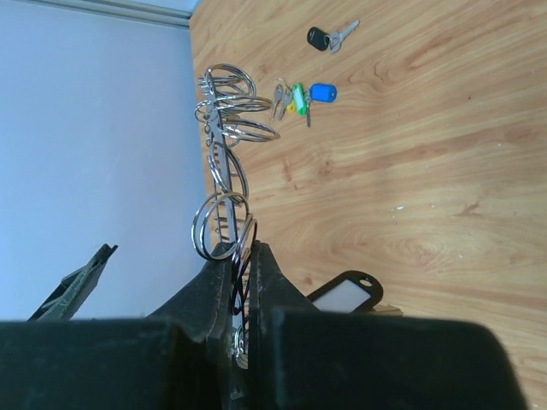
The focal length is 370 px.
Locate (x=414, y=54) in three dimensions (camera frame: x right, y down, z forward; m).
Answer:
(0.142, -0.154, 0.385)

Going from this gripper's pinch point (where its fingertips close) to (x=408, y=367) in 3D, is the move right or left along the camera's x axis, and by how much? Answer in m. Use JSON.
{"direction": "right", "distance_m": 0.031}

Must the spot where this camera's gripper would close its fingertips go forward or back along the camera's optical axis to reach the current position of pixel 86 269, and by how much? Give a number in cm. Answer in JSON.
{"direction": "forward", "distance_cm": 5.6}

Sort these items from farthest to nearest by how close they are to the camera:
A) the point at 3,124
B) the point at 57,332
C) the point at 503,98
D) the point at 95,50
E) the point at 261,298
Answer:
the point at 95,50
the point at 3,124
the point at 503,98
the point at 261,298
the point at 57,332

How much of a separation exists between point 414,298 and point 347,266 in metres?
0.10

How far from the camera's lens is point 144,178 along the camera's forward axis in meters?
0.81

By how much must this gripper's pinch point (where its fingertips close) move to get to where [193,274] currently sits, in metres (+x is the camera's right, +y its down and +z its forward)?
(-0.172, 0.148, 0.710)

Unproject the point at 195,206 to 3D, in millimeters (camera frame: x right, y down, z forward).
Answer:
(-190, 3, 874)

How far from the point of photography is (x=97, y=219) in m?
0.75

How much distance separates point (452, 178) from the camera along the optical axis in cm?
36.2

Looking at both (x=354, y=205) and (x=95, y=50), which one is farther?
(x=95, y=50)

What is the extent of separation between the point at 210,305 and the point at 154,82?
869 millimetres

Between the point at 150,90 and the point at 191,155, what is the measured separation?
18.0 centimetres

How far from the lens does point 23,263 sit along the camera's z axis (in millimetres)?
671

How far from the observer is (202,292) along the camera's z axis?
3.46 inches

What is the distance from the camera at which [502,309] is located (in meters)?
0.34

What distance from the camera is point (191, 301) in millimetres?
82

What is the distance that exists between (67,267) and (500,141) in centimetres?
74.7

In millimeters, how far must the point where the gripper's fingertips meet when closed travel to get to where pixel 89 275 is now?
107

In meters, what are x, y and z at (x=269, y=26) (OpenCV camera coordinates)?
(-0.007, -0.287, 0.586)

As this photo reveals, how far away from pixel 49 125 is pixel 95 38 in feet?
0.75

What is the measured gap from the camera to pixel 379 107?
16.74 inches

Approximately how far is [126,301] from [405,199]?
0.63 meters

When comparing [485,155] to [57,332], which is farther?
[485,155]

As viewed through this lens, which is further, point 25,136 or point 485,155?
point 25,136

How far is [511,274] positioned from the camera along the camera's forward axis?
0.33m

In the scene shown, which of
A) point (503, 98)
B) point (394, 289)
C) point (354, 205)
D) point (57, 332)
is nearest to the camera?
point (57, 332)
